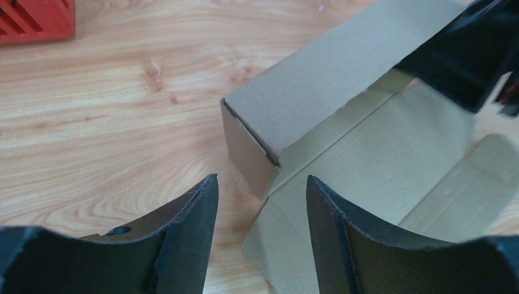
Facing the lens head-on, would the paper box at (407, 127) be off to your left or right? left
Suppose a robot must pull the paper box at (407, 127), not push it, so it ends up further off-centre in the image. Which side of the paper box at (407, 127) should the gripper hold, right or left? right
